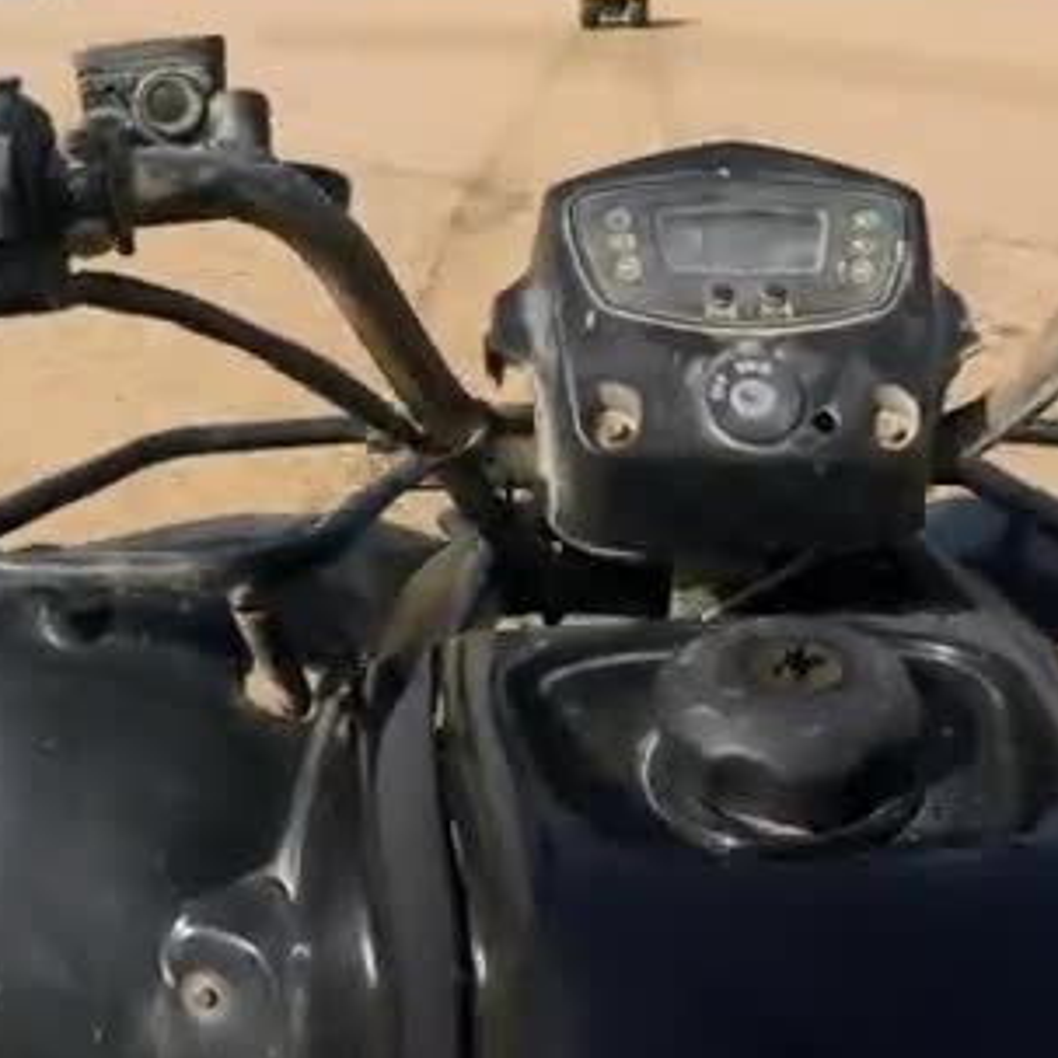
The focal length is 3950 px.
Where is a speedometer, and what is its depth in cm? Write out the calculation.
Pixel: (731, 354)
Opposite edges: (487, 340), (951, 368)
Apparent size = √((951 - 487)² + (368 - 340)²) = 465 px
Physical size ≈ 18.1 cm
Distance from the camera = focal length · physical size / apparent size = 3950 · 18.1 / 465 = 153.8 cm
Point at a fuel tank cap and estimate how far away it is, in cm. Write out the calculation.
Pixel: (783, 735)
Opposite edges: (654, 741), (923, 728)
Apparent size = √((923 - 654)² + (741 - 728)²) = 269 px
Physical size ≈ 8.9 cm
Distance from the camera = focal length · physical size / apparent size = 3950 · 8.9 / 269 = 130.7 cm
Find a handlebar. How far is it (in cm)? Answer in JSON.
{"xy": [120, 176], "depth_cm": 149.6}
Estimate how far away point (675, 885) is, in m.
1.266
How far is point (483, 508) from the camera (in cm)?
165.5
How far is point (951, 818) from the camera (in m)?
1.304
